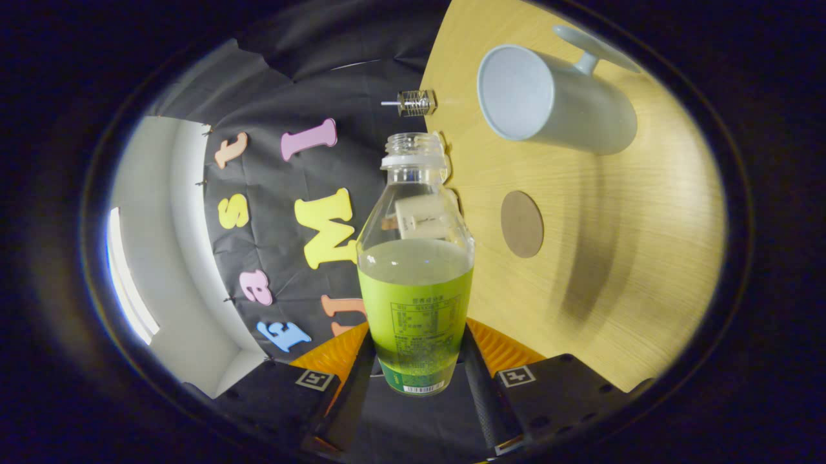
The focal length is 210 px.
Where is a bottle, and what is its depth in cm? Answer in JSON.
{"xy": [414, 243], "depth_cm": 9.2}
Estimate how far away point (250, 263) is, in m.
0.70
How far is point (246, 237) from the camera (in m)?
0.68
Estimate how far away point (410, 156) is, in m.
0.10
